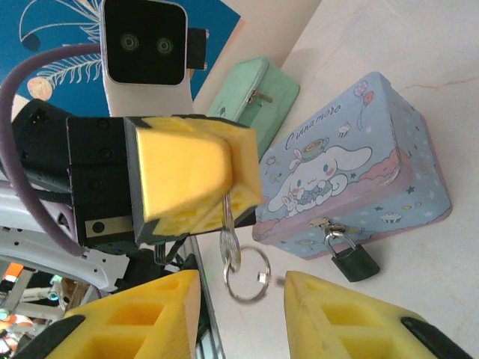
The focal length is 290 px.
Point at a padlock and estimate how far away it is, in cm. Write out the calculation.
Location: (353, 261)
Endpoints: (328, 231), (367, 278)
Apparent span = sqrt((367 - 328)^2 + (278 - 231)^2) = 61 px
Real span ≈ 5.3 cm
Distance from the camera = focal length * real span / apparent span = 290 * 5.3 / 61 = 25.2 cm
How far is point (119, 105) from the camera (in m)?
0.162
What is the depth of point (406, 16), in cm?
38.7
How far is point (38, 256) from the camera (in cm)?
41.2
